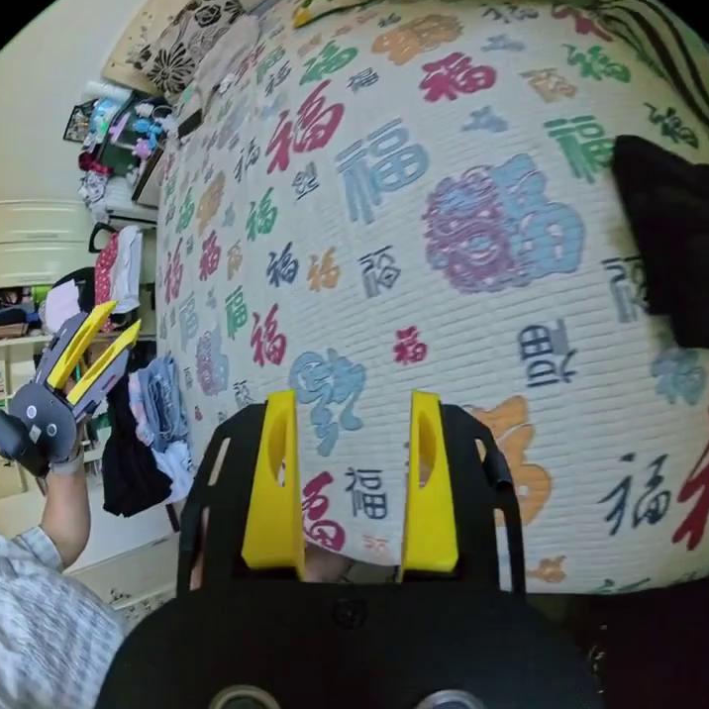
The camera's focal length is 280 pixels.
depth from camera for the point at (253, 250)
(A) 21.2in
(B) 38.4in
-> (A)
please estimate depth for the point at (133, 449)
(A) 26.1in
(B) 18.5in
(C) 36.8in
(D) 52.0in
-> (A)
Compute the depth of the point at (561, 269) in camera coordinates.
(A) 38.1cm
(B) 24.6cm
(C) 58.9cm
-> (B)
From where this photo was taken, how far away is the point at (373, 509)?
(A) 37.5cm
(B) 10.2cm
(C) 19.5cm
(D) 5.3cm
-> (A)
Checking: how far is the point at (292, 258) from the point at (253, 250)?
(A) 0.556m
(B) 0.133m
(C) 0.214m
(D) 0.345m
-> (B)
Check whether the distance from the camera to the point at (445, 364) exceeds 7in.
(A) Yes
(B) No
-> (A)
